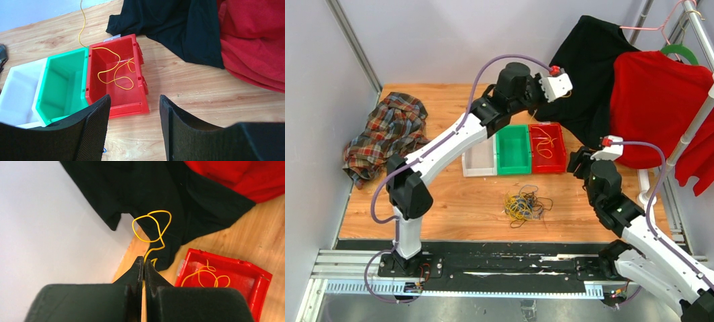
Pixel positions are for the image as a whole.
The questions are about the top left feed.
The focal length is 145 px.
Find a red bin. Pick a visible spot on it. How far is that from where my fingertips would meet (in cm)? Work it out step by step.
Where the fingertips would meet: pixel (135, 98), depth ~ 14.9 cm
Red bin: pixel (129, 109), depth ~ 30.1 cm
Forward = object depth - fingertip depth = 30.1 - 14.9 = 15.2 cm
Right of the fingertips ~ -1.8 cm
Down from the fingertips ~ 4.2 cm
Straight-line distance = sqrt(forward**2 + right**2 + down**2) = sqrt(15.2**2 + (-1.8)**2 + 4.2**2) = 15.9 cm
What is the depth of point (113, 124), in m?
0.336
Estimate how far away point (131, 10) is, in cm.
38.2
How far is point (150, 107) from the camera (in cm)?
33.3
